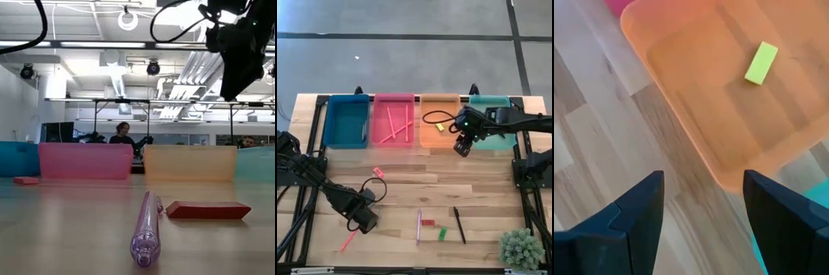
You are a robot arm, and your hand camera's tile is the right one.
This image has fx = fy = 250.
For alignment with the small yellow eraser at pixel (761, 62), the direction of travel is right.
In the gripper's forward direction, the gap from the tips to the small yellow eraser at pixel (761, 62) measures 18.3 centimetres.
